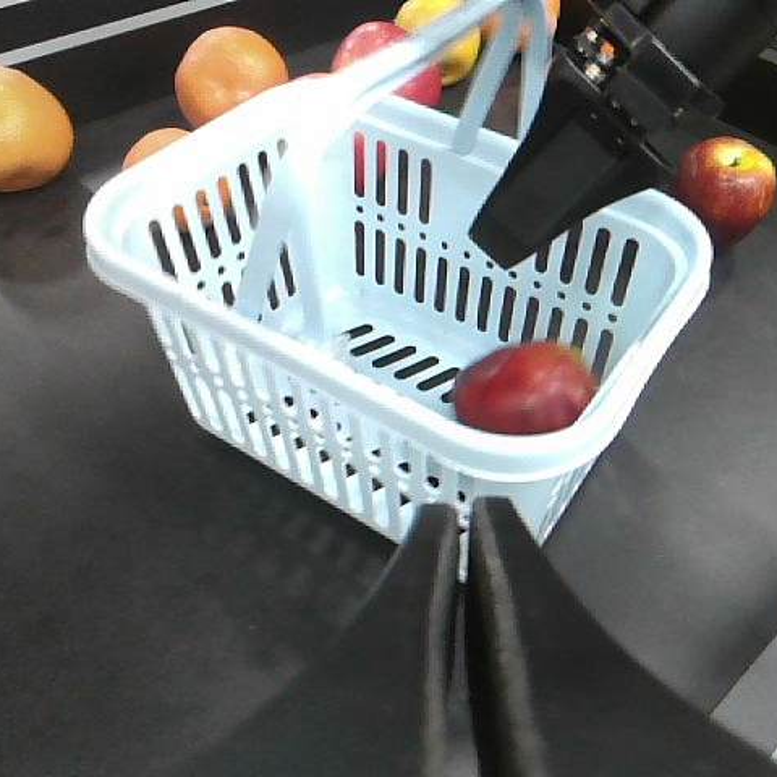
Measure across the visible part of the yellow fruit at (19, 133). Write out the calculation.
True size ≈ 8.8 cm
Edges: (19, 72), (19, 190)
Size in pixels = 190 − 72 = 118 px
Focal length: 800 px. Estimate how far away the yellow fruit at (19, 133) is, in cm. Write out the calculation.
Depth = focal length × true size ÷ size in pixels = 800 × 8.8 ÷ 118 = 59.7 cm
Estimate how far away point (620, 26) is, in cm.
25.6
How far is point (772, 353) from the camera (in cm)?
54.8
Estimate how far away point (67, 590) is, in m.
0.41
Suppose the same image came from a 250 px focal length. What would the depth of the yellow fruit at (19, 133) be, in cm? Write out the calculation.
Depth = focal length × true size ÷ size in pixels = 250 × 8.8 ÷ 118 = 18.6 cm
